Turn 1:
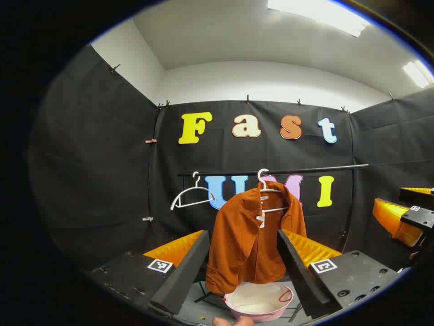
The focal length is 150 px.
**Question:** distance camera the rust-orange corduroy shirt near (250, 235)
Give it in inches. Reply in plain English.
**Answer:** From the viewpoint of this photo, the rust-orange corduroy shirt near (250, 235) is 18.6 in away.

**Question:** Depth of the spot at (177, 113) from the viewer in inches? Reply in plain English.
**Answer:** From where the picture was taken, the spot at (177, 113) is about 50.7 in away.

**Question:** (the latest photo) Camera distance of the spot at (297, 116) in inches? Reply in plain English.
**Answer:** Looking through the camera, the spot at (297, 116) is about 40.5 in away.

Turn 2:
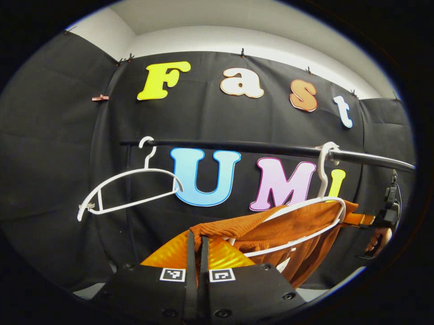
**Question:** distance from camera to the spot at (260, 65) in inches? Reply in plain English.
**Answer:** The distance from the camera to the spot at (260, 65) is 26.4 in.

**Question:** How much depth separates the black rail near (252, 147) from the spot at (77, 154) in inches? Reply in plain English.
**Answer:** The depth gap between the black rail near (252, 147) and the farther spot at (77, 154) is 11.3 in.

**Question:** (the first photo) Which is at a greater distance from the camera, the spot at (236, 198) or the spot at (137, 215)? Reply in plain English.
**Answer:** Of the spot at (236, 198) and the spot at (137, 215), the one farther from the camera is the spot at (137, 215).

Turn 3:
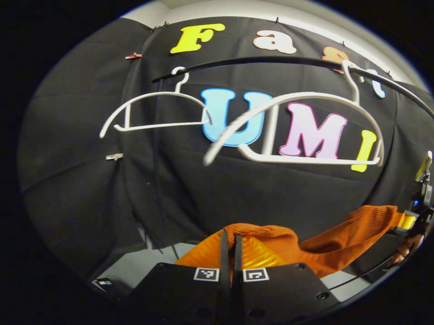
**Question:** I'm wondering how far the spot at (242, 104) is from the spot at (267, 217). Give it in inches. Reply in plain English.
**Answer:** From the spot at (267, 217) to the spot at (242, 104) it is 28.7 in.

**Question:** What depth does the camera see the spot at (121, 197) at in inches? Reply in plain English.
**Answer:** Looking through the camera, the spot at (121, 197) is about 31.7 in away.

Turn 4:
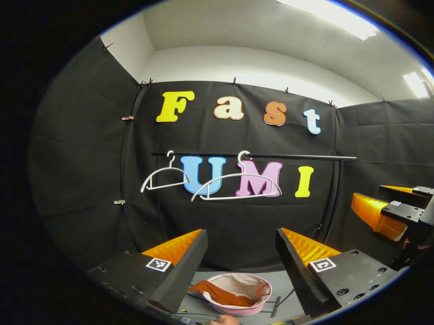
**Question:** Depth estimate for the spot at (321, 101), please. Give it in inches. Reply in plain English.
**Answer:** In this image, the depth of the spot at (321, 101) is roughly 37.8 in.

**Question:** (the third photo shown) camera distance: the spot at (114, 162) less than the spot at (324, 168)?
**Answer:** No

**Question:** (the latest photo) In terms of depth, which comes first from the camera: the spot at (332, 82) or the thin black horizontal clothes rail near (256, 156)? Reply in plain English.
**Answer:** Between the spot at (332, 82) and the thin black horizontal clothes rail near (256, 156), the lens is nearest to the thin black horizontal clothes rail near (256, 156).

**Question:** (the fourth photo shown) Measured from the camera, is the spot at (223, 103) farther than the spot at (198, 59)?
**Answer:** No

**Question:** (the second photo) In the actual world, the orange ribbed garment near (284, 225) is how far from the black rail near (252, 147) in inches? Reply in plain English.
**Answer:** Straight-line distance, the orange ribbed garment near (284, 225) to the black rail near (252, 147): 5.6 in.

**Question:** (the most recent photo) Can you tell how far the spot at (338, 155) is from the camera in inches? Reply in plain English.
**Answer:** The distance from the camera to the spot at (338, 155) is 35.7 in.

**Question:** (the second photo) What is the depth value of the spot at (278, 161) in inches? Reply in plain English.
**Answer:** From the lens, the spot at (278, 161) is about 26.0 in away.

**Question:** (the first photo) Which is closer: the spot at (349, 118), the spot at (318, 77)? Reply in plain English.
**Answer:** Depth-wise, of the spot at (349, 118) and the spot at (318, 77), the nearer is the spot at (349, 118).

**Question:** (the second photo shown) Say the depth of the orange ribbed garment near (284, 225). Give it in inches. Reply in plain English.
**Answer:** As far as I can tell, the orange ribbed garment near (284, 225) is 6.9 in from the camera.

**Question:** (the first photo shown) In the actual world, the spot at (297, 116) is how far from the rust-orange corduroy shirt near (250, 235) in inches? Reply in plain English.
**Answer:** The estimated distance from the rust-orange corduroy shirt near (250, 235) to the spot at (297, 116) is 43.5 in.

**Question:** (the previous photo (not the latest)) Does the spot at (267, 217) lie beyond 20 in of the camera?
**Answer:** Yes

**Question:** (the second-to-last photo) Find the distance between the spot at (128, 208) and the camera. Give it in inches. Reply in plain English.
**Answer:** Along the camera's viewing axis, the spot at (128, 208) is 33.8 in out.

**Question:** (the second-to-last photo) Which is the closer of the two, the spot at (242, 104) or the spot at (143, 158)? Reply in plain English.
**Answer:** In the comparison between the spot at (242, 104) and the spot at (143, 158), the closer to the camera is the spot at (242, 104).

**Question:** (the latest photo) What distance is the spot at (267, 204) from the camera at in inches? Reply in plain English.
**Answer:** Measured from the camera, the spot at (267, 204) is 39.3 in away.

